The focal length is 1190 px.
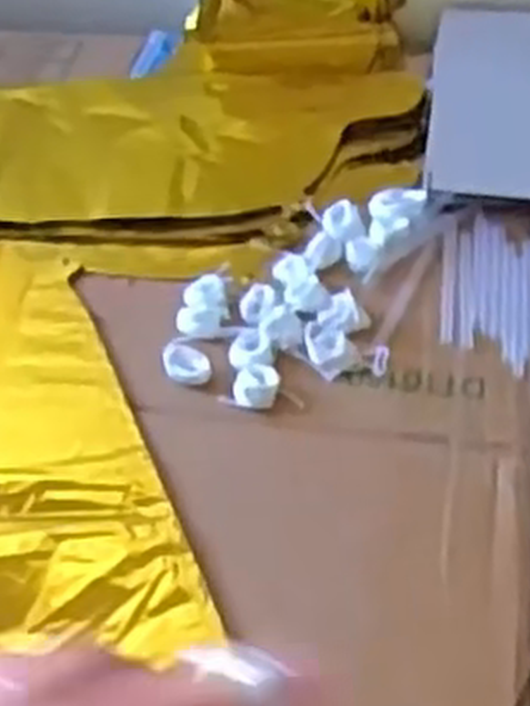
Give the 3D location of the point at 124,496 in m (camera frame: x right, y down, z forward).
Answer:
(-0.060, 0.062, 0.512)

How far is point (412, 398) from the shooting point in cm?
54.6

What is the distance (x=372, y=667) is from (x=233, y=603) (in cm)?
6.1

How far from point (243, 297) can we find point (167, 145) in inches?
5.62

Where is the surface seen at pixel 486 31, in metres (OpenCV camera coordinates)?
(0.138, -0.201, 0.737)

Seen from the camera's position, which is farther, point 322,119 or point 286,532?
point 322,119

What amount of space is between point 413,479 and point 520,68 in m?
0.313

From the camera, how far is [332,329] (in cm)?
56.6

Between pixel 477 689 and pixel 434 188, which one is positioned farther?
pixel 434 188

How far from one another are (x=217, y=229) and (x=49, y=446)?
167mm

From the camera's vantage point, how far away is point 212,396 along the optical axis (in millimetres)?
552

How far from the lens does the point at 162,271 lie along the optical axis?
2.018ft

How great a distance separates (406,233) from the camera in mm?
619

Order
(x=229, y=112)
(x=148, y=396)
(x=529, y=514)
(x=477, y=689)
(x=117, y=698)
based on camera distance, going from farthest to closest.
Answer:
(x=229, y=112) → (x=148, y=396) → (x=529, y=514) → (x=477, y=689) → (x=117, y=698)

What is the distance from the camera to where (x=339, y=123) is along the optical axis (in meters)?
0.691

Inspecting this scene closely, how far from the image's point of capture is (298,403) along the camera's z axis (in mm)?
549

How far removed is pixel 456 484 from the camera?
1.667 feet

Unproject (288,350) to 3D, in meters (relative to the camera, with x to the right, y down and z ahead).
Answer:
(0.011, -0.001, 0.564)

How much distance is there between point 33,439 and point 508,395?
0.710 ft

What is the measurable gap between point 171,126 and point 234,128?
0.038 metres

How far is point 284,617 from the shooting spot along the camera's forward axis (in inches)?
18.43

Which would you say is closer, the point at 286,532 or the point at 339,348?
the point at 286,532

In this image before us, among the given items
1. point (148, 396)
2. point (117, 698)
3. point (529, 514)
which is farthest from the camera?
point (148, 396)
